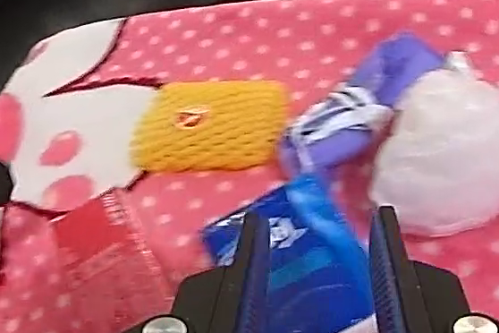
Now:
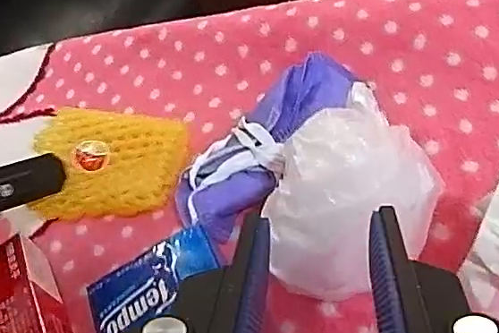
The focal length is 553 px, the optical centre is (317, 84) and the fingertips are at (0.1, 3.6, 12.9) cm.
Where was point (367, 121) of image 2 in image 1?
[472, 81]
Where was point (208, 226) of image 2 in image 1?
[317, 176]
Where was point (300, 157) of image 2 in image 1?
[423, 105]
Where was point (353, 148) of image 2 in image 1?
[468, 98]
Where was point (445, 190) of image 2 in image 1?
out of view
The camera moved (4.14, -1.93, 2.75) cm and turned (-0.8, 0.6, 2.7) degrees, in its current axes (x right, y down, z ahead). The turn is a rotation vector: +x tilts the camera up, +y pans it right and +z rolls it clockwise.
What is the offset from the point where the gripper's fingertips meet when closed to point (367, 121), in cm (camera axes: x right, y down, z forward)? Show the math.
Same point in image 1: (472, 81)
Lens distortion: small
Corrected for the turn = (472, 81) rotated by (0.8, -0.6, -2.7) degrees = (465, 66)
Shift in x = 465 - 367 = 98 px
Pixels from centre = 465 - 317 = 148 px
Depth = (focal length * move right - pixels from centre * move ahead) / shift = (553 * 4.14 - 148 * 2.75) / 98 = (2289.42 - 407) / 98 = 1882.42 / 98 = 19.2 cm
Right of the camera = (x - centre x) * depth / focal length = (367 - 317) * 19.2 / 553 = 1.7 cm
Down from the camera = (y - centre y) * depth / focal length = (121 - 84) * 19.2 / 553 = 1.3 cm
From the fingertips = (right, down, depth) - fingertips = (1.7, 1.3, 19.2) - (0.1, 3.6, 12.9) = (1.6, -2.3, 6.3) cm
Would the fingertips close on that exact spot? no
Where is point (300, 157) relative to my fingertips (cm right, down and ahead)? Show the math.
Same point in image 1: (423, 105)
Lens distortion: small
Corrected for the turn = (423, 105) rotated by (0.8, -0.6, -2.7) degrees = (418, 92)
Shift in x = 418 - 300 = 118 px
Pixels from centre = 418 - 317 = 101 px
Depth = (focal length * move right - pixels from centre * move ahead) / shift = (553 * 4.14 - 101 * 2.75) / 118 = (2289.42 - 277.75) / 118 = 2011.67 / 118 = 17.0 cm
Right of the camera = (x - centre x) * depth / focal length = (300 - 317) * 17.0 / 553 = -0.5 cm
Down from the camera = (y - centre y) * depth / focal length = (157 - 84) * 17.0 / 553 = 2.2 cm
From the fingertips = (right, down, depth) - fingertips = (-0.5, 2.2, 17.0) - (0.1, 3.6, 12.9) = (-0.6, -1.4, 4.1) cm
Would the fingertips close on that exact spot? no
